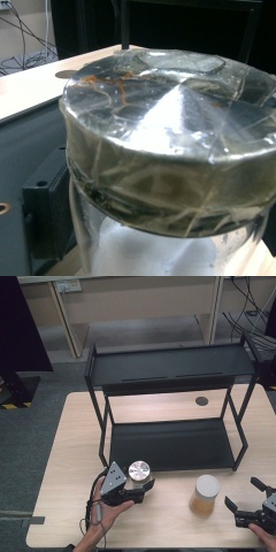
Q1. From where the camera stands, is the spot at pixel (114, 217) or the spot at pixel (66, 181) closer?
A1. the spot at pixel (114, 217)

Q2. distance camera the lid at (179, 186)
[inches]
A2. 2.0 inches

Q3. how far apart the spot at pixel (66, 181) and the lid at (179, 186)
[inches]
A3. 1.7 inches

